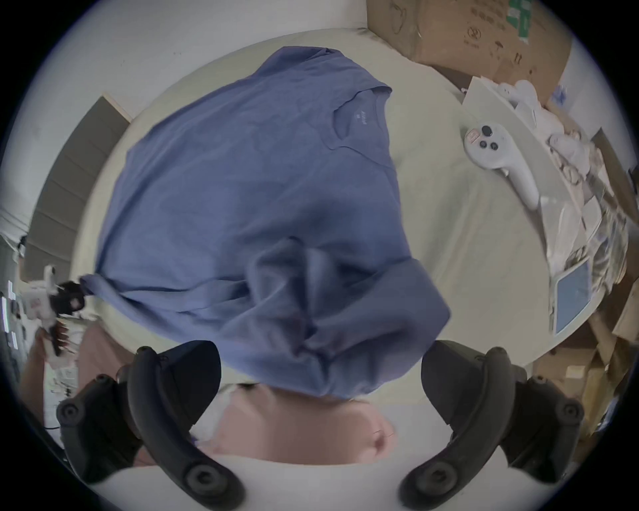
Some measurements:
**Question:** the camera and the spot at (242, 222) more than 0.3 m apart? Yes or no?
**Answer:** No

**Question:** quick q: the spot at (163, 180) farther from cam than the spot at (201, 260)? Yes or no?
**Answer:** Yes

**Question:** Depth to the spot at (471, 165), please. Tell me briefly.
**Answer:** About 0.156 m from the camera.

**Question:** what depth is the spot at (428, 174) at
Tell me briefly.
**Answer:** I'd say 0.159 m.

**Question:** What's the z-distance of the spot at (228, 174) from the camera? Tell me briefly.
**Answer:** The spot at (228, 174) sits about 0.238 m away.

